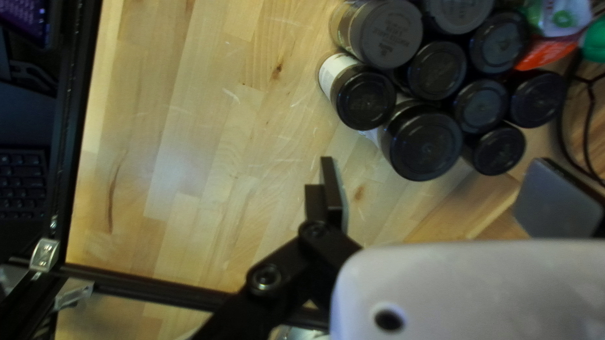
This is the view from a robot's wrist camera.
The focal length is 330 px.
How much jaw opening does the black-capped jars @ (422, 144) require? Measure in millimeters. 58 millimeters
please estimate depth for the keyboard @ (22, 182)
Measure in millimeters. 541 millimeters
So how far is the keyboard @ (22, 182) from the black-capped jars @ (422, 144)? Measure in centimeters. 61.9 centimeters
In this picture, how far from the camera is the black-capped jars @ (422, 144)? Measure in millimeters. 234 millimeters
